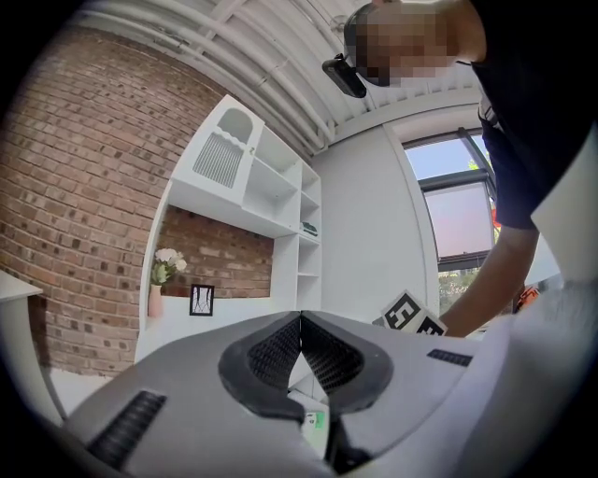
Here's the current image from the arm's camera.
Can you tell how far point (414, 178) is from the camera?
107.4 cm
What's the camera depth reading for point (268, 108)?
117.2 cm
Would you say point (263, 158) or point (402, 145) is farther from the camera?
point (402, 145)
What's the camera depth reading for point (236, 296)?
84.3 cm
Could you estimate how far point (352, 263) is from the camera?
123.3 cm
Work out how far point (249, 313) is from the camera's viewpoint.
78.0 cm
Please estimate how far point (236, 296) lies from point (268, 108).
180.9 cm
